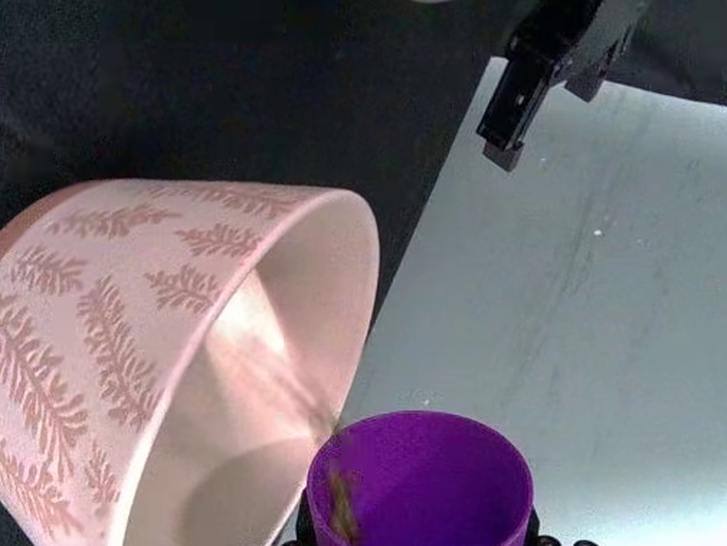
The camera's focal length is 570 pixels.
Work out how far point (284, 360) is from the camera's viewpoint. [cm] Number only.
23.0
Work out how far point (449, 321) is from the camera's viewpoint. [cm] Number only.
82.7
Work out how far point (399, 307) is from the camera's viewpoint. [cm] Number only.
84.9
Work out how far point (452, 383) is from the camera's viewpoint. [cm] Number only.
80.1
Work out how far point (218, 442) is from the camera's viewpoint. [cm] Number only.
21.7
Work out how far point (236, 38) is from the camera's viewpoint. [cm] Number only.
21.1
